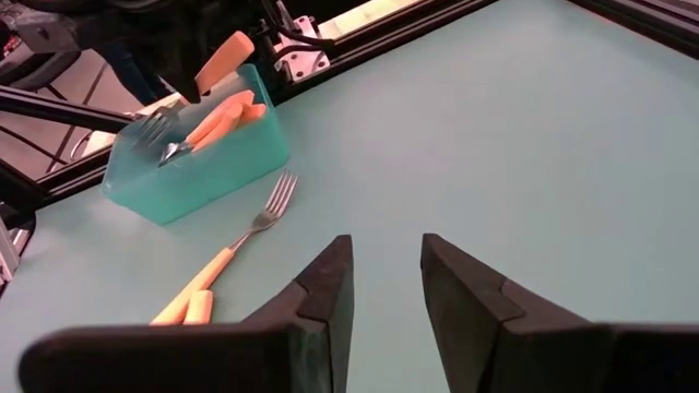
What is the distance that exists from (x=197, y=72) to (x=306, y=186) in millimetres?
139

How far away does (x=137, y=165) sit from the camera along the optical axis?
1.356 ft

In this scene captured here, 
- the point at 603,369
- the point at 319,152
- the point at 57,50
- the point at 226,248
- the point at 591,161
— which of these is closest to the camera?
the point at 603,369

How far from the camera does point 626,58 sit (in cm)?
31.6

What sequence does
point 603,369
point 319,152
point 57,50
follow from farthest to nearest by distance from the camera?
point 319,152
point 57,50
point 603,369

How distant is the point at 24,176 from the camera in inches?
18.28

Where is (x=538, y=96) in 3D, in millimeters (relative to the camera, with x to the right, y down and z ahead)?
(174, -92, 322)

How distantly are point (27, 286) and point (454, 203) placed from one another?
470mm

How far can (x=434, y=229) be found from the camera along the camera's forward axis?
272 mm

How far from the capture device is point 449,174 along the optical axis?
11.84 inches

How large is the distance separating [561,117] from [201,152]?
32.7 centimetres

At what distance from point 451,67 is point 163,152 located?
35.8cm

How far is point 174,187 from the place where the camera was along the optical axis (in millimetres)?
364

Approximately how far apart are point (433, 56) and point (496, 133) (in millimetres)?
155

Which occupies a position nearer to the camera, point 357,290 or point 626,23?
point 357,290

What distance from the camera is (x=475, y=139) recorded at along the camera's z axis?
0.316 meters

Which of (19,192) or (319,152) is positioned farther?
(19,192)

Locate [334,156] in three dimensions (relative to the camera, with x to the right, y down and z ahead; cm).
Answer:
(-1.3, -4.1, 36.4)

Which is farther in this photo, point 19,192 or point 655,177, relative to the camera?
point 19,192

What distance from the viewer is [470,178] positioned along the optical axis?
0.290 metres

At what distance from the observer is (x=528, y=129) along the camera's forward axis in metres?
0.302

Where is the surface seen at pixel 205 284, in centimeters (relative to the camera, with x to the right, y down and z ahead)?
(-12.0, 7.4, 30.0)

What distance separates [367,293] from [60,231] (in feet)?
1.393
